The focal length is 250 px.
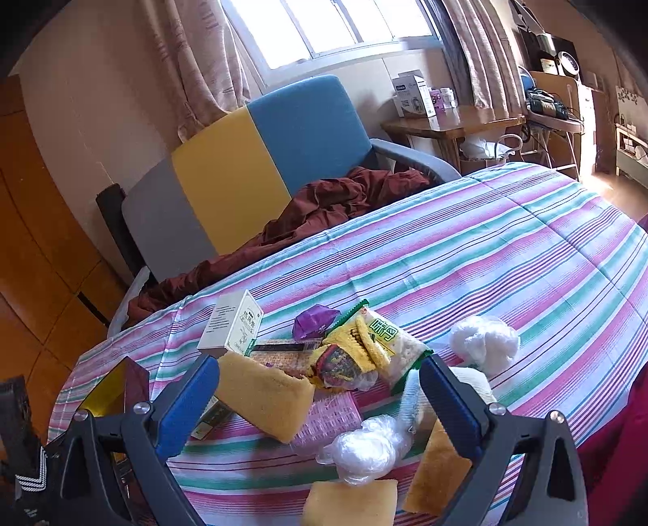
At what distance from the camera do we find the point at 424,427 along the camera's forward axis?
14.7cm

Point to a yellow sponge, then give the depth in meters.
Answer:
(263, 395), 0.163 meters

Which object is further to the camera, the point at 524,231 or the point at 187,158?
the point at 187,158

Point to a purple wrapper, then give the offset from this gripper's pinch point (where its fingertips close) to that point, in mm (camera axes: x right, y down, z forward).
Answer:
(316,319), offset (-3, 4, 138)

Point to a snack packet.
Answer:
[380, 338]

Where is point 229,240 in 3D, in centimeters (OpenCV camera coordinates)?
(-36.1, -17.1, 95.8)

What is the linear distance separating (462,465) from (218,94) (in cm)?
120.9

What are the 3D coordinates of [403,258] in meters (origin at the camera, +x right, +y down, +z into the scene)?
(0.119, -0.033, 0.333)

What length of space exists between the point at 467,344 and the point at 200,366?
0.20m

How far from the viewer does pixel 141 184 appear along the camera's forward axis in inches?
32.73

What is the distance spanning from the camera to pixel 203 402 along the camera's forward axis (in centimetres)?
8.6

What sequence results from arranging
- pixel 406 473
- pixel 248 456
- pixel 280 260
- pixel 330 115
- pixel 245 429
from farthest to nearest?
pixel 330 115
pixel 280 260
pixel 245 429
pixel 248 456
pixel 406 473

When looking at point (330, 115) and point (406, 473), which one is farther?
point (330, 115)

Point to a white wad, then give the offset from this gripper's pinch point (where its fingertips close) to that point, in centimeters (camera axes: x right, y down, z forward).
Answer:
(484, 340), offset (13.8, 1.2, 4.2)

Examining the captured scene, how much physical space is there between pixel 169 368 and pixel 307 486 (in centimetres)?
31.0

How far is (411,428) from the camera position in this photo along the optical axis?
14.9cm

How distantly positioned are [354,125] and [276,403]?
95.0cm

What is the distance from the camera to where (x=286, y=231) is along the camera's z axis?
0.58 m

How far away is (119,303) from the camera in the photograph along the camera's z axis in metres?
1.16

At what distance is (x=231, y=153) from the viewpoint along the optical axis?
811 mm

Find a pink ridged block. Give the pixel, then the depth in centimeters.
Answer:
(330,412), 18.5 centimeters

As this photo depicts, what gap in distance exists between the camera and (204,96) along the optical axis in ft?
2.39
